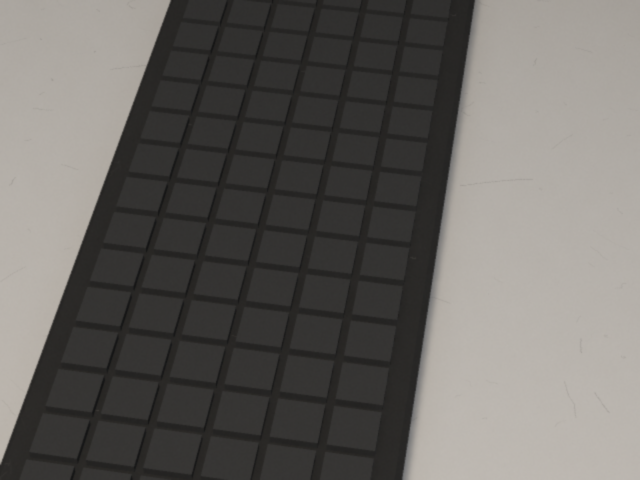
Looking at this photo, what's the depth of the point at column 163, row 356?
Somewhere near 54 centimeters.

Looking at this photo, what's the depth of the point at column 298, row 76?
Somewhere near 65 centimeters.

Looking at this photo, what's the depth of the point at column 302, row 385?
Somewhere near 53 centimeters.

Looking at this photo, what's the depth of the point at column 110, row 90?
Somewhere near 66 centimeters.

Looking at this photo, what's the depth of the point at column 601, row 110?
Somewhere near 65 centimeters.

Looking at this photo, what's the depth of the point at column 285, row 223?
Somewhere near 58 centimeters.

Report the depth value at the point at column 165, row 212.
About 59 centimeters from the camera.

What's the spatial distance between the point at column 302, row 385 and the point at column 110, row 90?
About 19 centimeters.

